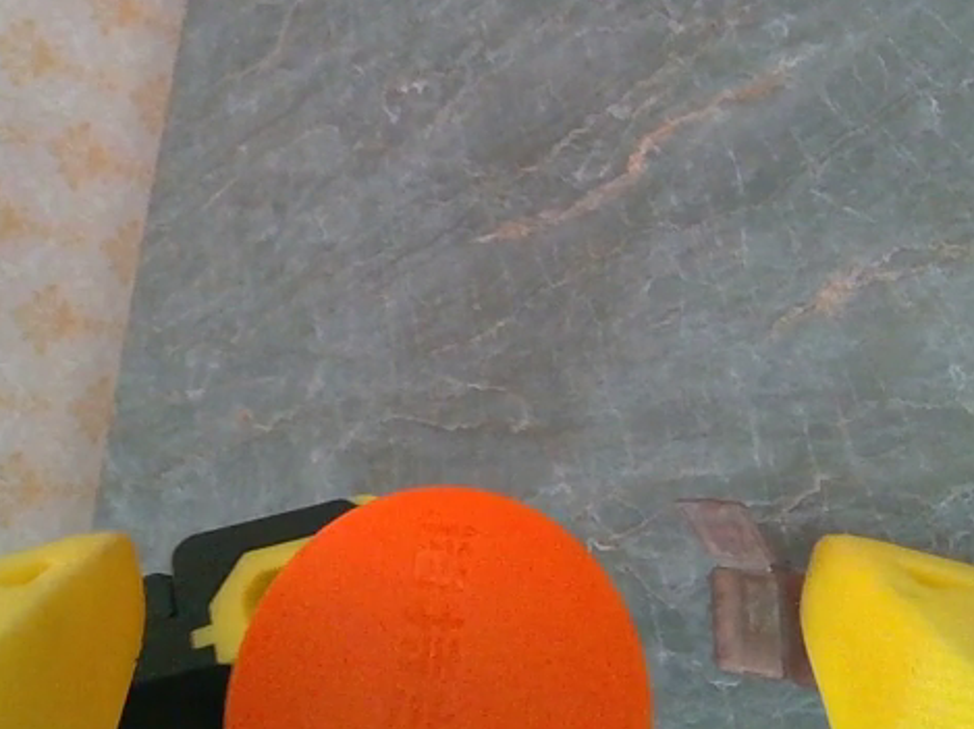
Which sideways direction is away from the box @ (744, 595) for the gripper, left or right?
left
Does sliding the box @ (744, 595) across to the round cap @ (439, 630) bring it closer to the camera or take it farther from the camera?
closer
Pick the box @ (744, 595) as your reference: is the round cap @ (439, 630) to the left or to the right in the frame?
left
